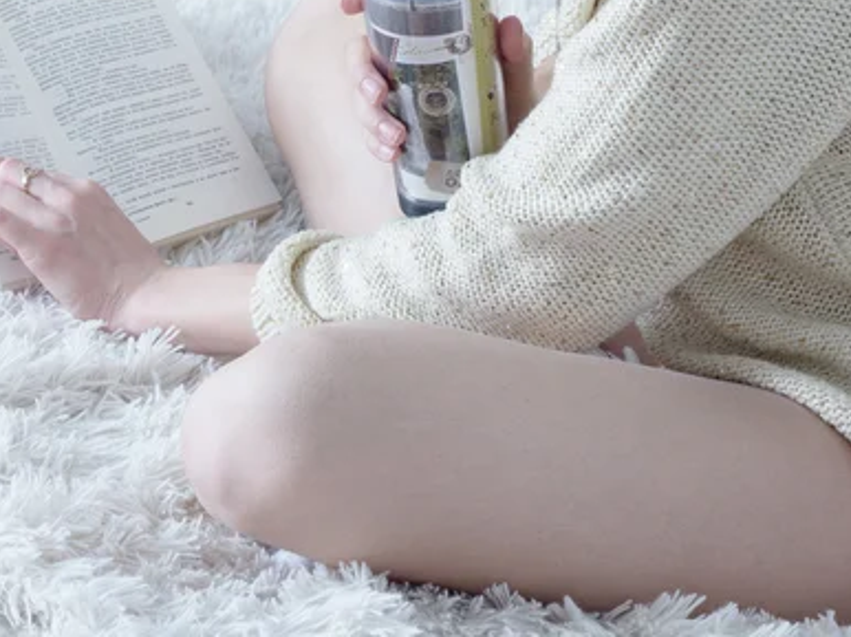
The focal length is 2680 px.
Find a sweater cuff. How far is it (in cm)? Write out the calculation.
Pixel: (285, 287)
Endpoints: (263, 340), (307, 232)
Span in pixels = √((307 − 263)² + (340 − 232)²) = 117 px
Real span ≈ 6.1 cm
Distance = focal length × real span / span in pixels = 2680 × 6.1 / 117 = 139.7 cm
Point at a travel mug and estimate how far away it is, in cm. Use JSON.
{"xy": [431, 12], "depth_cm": 135.5}
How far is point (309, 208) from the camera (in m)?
1.637
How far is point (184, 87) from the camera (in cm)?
167.6
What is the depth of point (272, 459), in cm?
129.1
